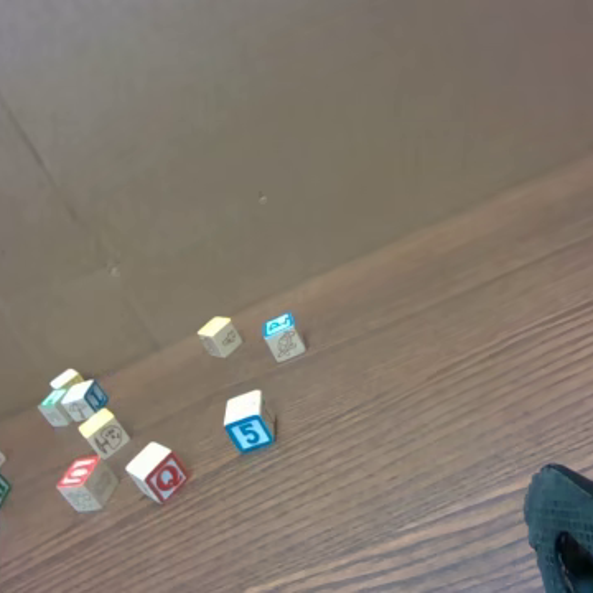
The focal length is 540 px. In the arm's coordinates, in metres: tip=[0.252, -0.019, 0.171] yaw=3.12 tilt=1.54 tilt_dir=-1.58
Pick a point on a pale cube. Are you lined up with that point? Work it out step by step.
Pale cube: pixel (86, 486)
Going straight down, the gripper lands: below the image
Error right in the image ≈ -0.242 m
Error up in the image ≈ 0.240 m
Image right, in the arm's axes = (cos(yaw), sin(yaw)) = (cos(3.12), sin(3.12)) = (-1.000, 0.022)
Image up, in the arm's axes = (-sin(yaw), cos(yaw)) = (-0.022, -1.000)
Move = error right × image right + error up × image up = -0.242 × (-1.000, 0.022) + 0.240 × (-0.022, -1.000) = (0.237, -0.245) m
Target = tip + move = (0.252, -0.019) + (0.237, -0.245) = (0.489, -0.264) m
Distance to move = √(0.237² + (-0.245)²) = 0.341 m
Lined up (within 0.02 m)? 0.341 ≥ 0.02, so no
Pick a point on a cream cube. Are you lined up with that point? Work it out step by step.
Cream cube: pixel (104, 434)
Going straight down, the gripper lands: below the image
Error right in the image ≈ -0.252 m
Error up in the image ≈ 0.310 m
Image right, in the arm's axes = (cos(yaw), sin(yaw)) = (cos(3.12), sin(3.12)) = (-1.000, 0.022)
Image up, in the arm's axes = (-sin(yaw), cos(yaw)) = (-0.022, -1.000)
Move = error right × image right + error up × image up = -0.252 × (-1.000, 0.022) + 0.310 × (-0.022, -1.000) = (0.245, -0.316) m
Target = tip + move = (0.252, -0.019) + (0.245, -0.316) = (0.497, -0.335) m
Distance to move = √(0.245² + (-0.316)²) = 0.400 m
Lined up (within 0.02 m)? 0.400 ≥ 0.02, so no
